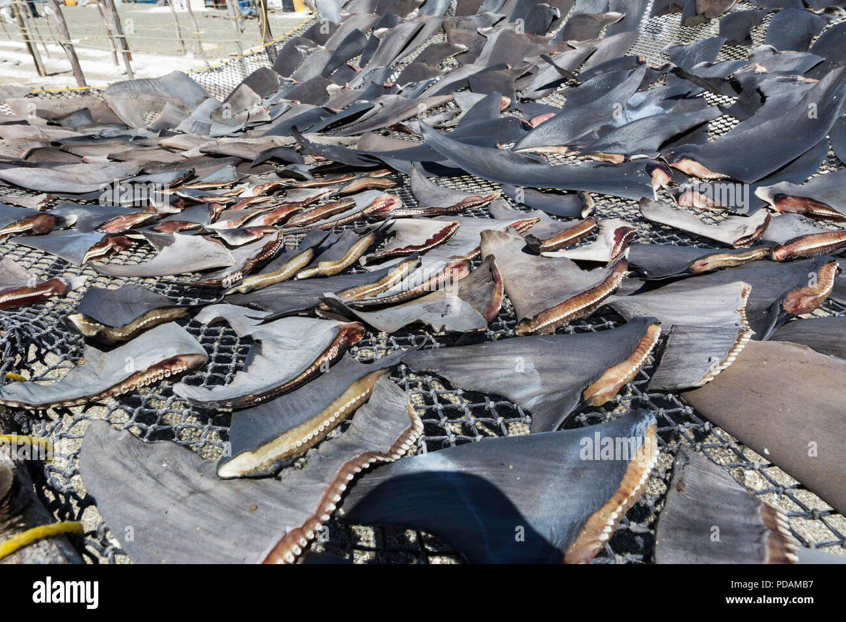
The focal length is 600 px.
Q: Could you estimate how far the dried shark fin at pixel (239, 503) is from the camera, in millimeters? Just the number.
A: 493
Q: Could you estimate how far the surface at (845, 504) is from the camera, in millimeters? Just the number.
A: 498
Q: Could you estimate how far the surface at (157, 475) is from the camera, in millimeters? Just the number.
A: 521
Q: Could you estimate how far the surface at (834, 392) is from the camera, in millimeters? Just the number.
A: 546
